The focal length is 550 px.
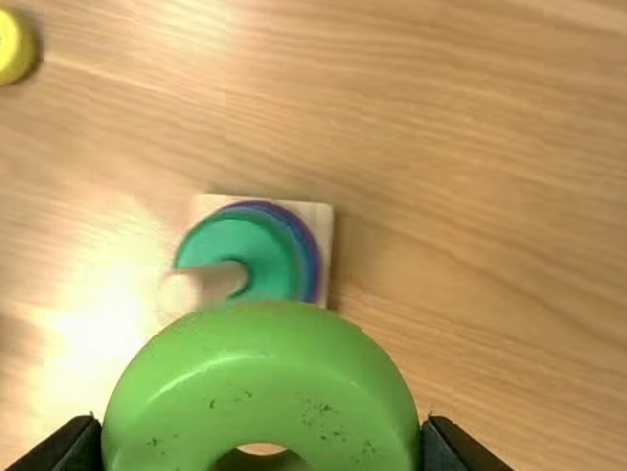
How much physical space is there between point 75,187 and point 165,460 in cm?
29.2

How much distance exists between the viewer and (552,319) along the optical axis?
1.101 feet

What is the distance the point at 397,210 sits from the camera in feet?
1.11

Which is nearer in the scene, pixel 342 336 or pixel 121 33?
pixel 342 336

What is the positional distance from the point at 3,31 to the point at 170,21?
0.338 ft

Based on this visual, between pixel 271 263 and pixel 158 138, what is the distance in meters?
0.14

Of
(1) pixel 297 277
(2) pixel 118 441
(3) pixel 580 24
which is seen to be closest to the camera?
(2) pixel 118 441

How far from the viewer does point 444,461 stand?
0.08 meters

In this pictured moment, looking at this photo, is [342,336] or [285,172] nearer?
[342,336]

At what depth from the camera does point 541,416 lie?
0.34 m

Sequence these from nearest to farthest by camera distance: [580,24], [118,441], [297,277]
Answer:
[118,441], [297,277], [580,24]

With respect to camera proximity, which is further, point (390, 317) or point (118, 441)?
point (390, 317)

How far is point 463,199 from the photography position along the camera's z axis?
1.105 feet

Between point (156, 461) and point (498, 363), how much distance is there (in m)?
0.28

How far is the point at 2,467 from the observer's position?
342 mm

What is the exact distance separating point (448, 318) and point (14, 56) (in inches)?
12.20

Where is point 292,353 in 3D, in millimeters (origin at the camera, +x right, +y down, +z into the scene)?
(-3, 19, 87)

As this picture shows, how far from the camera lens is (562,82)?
33.6cm

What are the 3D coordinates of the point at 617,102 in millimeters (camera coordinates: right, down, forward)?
(175, -77, 335)

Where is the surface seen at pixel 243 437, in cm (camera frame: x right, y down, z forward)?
(-1.2, 3.3, 8.9)

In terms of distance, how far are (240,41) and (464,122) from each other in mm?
144

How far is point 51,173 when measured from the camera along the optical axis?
342 mm

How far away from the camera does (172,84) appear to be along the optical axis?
13.40 inches
